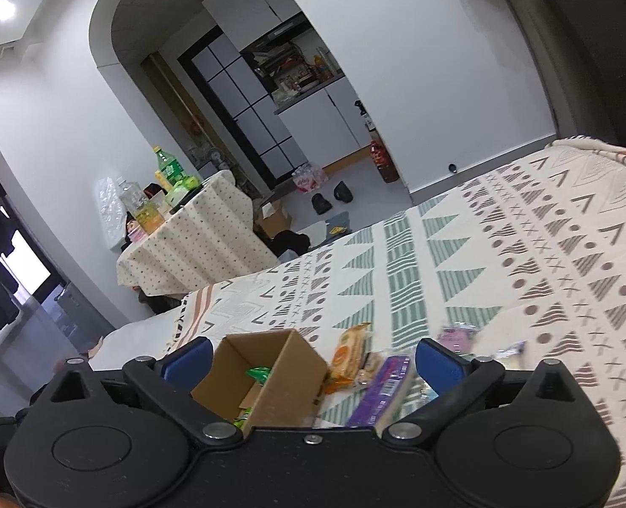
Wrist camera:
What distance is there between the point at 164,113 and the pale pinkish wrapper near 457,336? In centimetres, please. 360.3 centimetres
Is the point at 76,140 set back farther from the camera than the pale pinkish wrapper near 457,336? yep
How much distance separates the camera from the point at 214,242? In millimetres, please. 1029 millimetres
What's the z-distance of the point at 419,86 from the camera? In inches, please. 50.3 inches
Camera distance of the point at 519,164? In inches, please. 20.8 inches
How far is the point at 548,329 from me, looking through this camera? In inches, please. 10.8 inches
